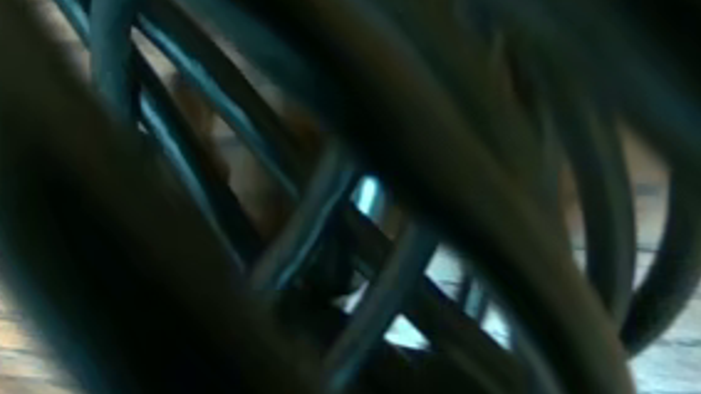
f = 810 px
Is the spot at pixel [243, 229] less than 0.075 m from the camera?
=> Nope
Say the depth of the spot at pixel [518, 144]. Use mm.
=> It's 97 mm away.
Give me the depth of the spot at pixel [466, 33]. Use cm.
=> It's about 9.6 cm away.
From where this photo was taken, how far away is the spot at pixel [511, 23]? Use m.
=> 0.095 m or so.
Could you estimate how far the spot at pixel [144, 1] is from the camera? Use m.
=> It's roughly 0.100 m from the lens.
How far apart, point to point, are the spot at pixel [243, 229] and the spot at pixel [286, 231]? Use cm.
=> Roughly 0.8 cm in a straight line.
